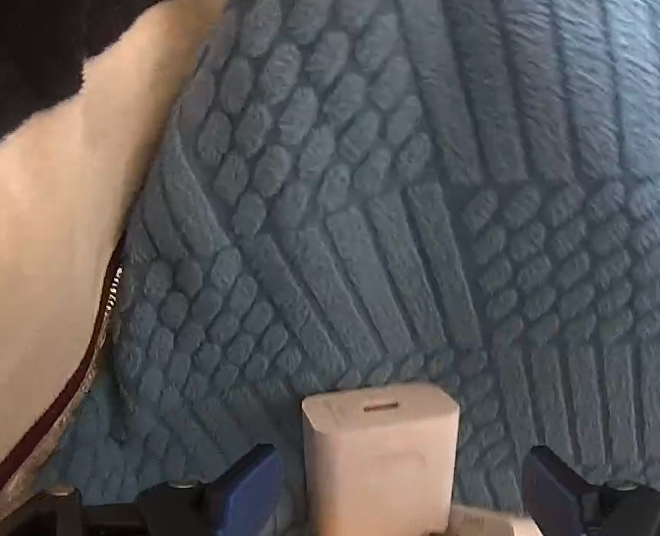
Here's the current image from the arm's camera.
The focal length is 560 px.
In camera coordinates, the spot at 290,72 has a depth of 12 centimeters.
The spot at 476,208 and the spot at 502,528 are 11 centimeters apart.
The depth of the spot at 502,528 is 18 centimeters.
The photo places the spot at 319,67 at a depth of 12 centimeters.
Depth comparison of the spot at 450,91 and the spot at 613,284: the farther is the spot at 613,284.
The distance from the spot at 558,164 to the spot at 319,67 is 6 centimeters.
